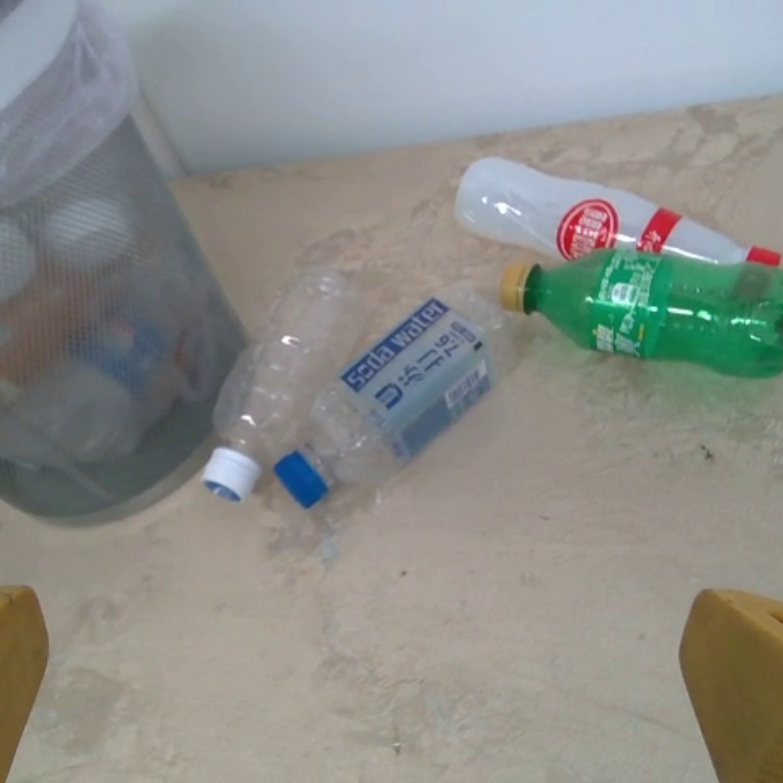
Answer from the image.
Compared with the right side of the image, does the left side show more or less of the green bottle @ (646, 305)?
Answer: less
In standard image pixel coordinates, would the check x(the green bottle @ (646, 305)) > x(the white-capped bottle @ (317, 318)) pass?
Answer: yes
